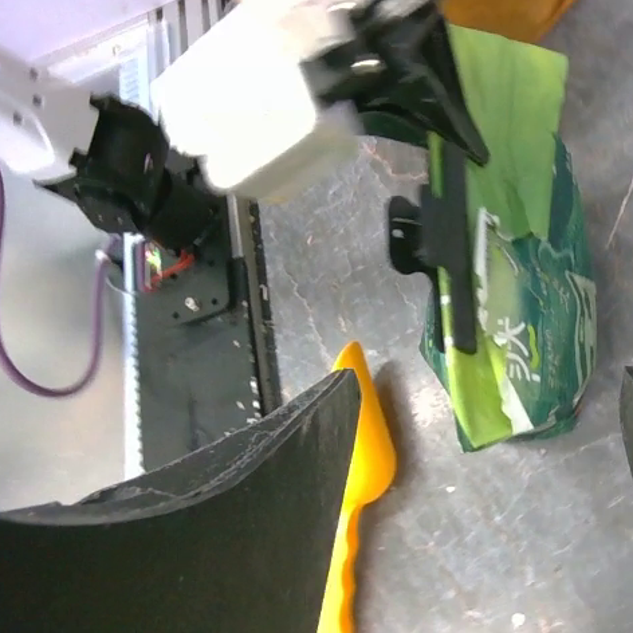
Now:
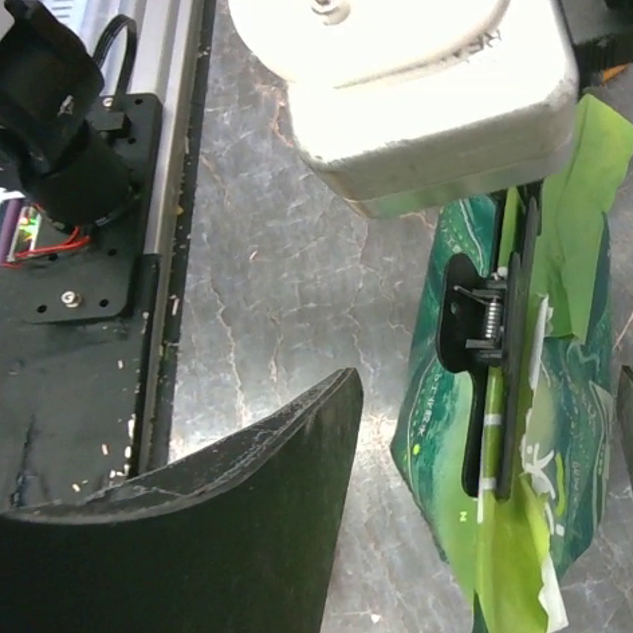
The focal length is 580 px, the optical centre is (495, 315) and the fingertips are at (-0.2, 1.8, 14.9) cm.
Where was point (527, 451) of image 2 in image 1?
[497, 322]
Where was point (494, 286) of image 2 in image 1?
[425, 212]
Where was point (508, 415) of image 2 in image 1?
[463, 295]
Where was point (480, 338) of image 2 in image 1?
[422, 248]
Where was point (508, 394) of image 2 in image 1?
[459, 281]
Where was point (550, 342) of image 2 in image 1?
[518, 244]
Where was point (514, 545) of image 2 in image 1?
[485, 381]
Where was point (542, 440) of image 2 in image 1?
[511, 314]
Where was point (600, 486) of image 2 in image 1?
[583, 351]
